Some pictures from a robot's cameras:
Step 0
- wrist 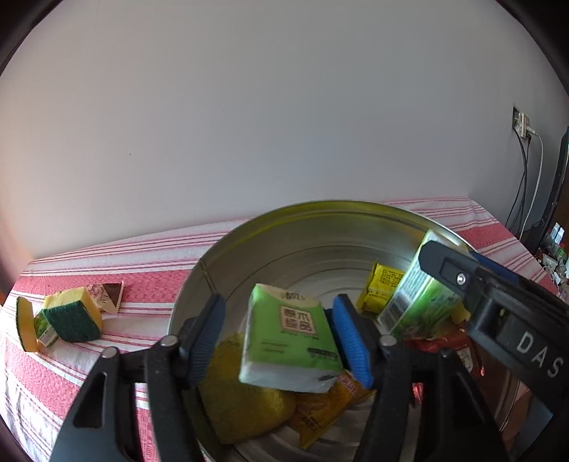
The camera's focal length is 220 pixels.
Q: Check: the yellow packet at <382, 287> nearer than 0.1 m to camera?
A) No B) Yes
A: A
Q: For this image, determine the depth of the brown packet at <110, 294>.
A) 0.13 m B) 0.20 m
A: B
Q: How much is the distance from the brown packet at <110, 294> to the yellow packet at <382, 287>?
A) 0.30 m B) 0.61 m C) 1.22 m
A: A
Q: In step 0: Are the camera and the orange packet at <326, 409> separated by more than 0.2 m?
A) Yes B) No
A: B
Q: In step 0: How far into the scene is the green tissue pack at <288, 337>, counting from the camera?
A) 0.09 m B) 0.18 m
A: A
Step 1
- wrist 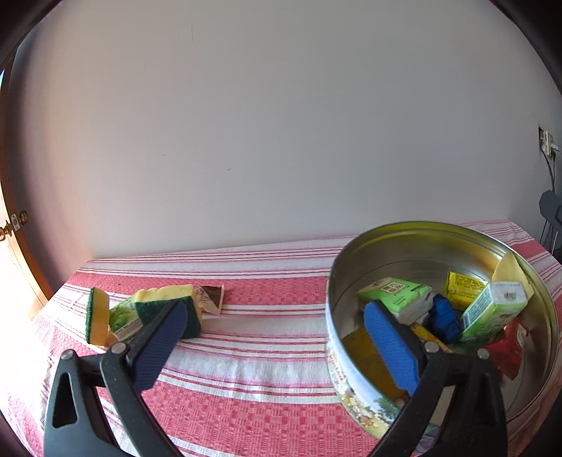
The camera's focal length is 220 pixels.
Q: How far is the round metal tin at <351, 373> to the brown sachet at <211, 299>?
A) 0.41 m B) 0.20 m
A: B
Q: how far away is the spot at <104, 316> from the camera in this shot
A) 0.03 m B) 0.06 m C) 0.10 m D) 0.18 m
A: D
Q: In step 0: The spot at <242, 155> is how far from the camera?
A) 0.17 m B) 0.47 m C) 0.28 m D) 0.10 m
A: C
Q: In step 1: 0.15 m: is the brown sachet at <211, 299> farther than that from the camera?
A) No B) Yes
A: B
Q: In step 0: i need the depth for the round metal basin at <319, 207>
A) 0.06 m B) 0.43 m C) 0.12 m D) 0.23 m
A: D
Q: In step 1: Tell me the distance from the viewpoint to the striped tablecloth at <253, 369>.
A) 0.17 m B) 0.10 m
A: A
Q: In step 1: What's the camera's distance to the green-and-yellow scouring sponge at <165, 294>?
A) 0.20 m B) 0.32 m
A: A
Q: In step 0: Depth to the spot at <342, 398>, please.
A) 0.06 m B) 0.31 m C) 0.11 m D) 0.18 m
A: C
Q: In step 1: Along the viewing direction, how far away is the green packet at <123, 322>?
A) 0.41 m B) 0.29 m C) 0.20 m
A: C
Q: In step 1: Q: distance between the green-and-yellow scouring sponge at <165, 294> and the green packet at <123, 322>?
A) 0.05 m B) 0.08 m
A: B
